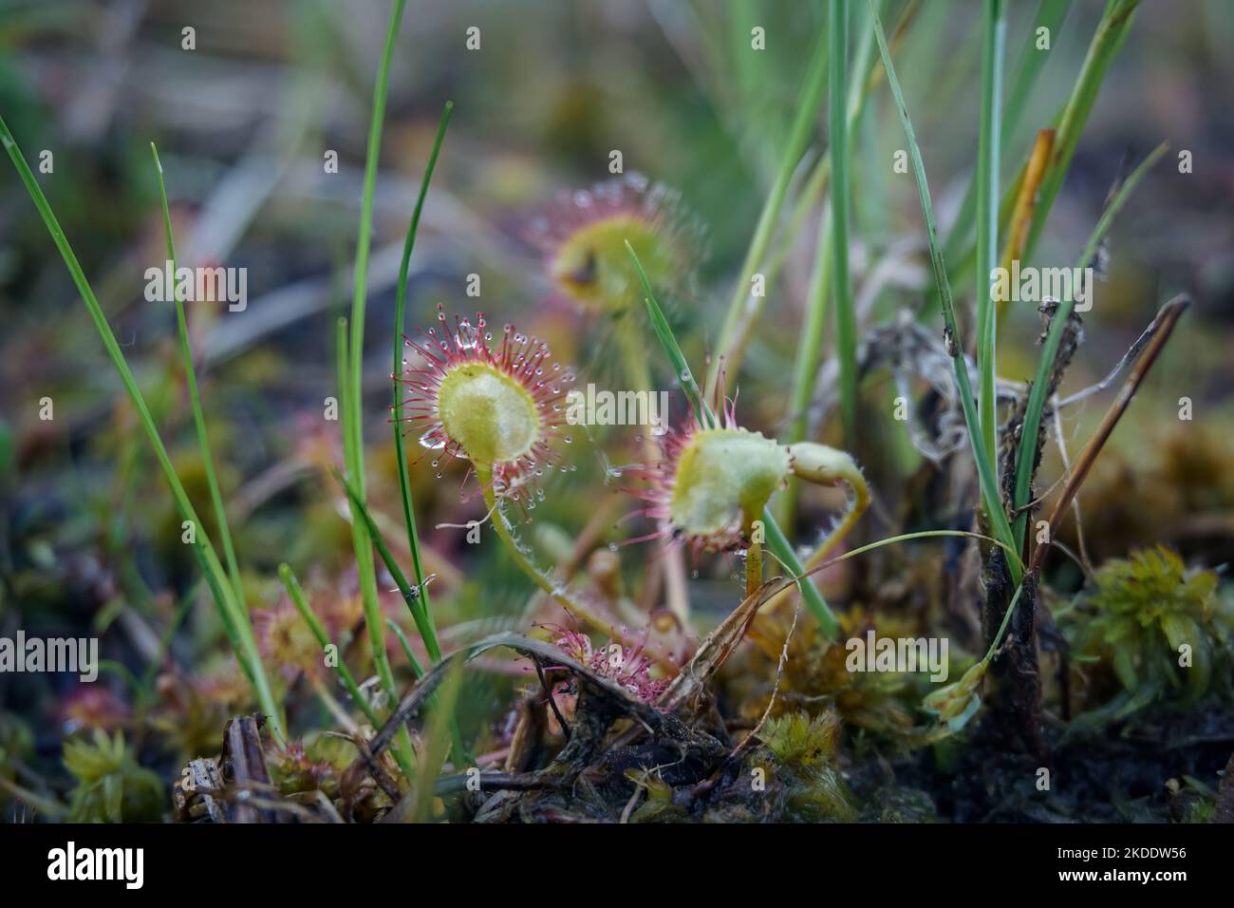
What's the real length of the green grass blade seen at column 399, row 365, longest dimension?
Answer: 3.5 centimetres
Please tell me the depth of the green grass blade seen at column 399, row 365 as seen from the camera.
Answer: 8.5 centimetres
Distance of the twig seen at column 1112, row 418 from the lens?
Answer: 8.4 centimetres
